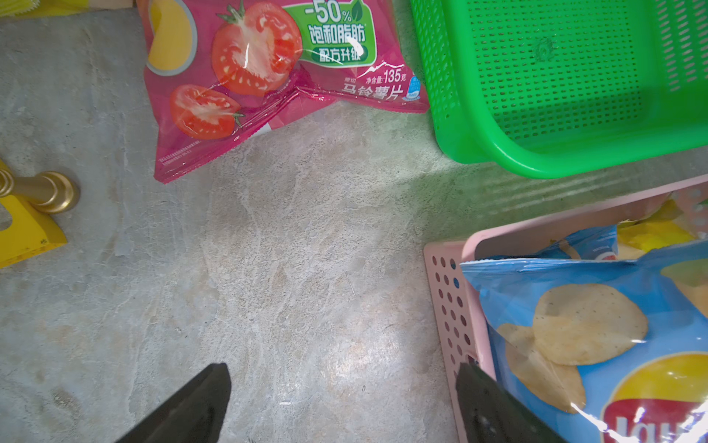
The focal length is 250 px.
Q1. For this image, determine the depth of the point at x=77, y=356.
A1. ~19.8 cm.

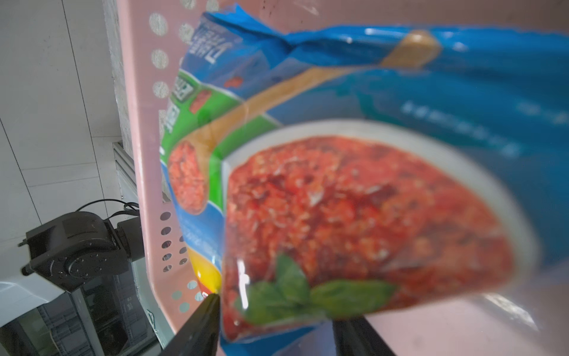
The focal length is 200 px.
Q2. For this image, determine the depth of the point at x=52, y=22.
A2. ~37.0 cm.

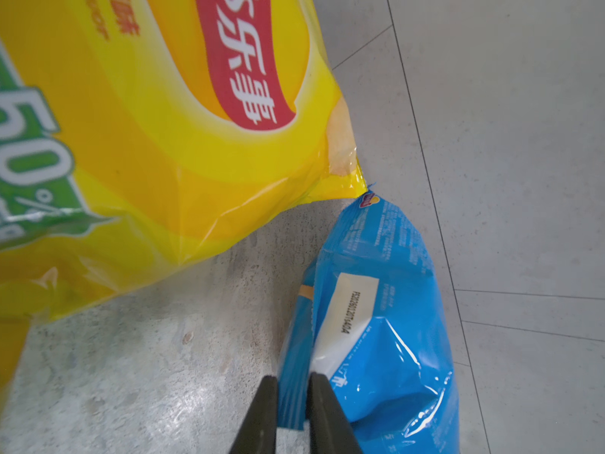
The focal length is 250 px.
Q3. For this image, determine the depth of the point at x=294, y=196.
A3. ~13.2 cm.

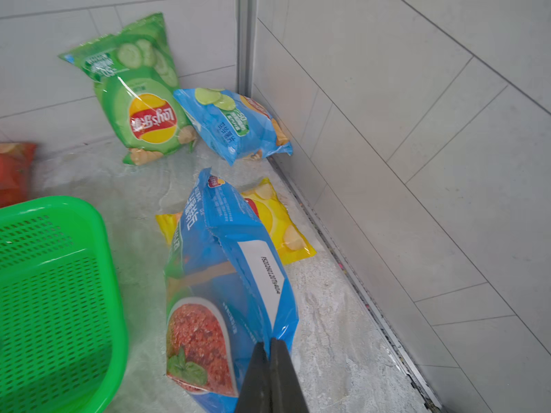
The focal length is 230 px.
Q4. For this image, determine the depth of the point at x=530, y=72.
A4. ~18.7 cm.

